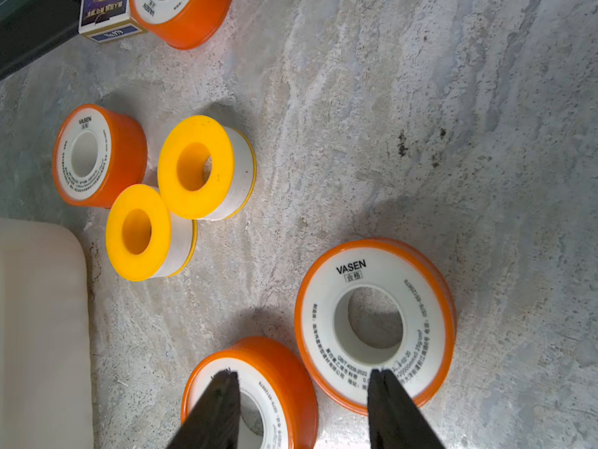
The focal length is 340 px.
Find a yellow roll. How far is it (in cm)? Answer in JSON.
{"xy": [136, 249], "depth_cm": 21.5}
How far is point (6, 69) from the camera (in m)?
0.33
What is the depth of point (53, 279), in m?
0.23
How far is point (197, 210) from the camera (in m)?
0.19
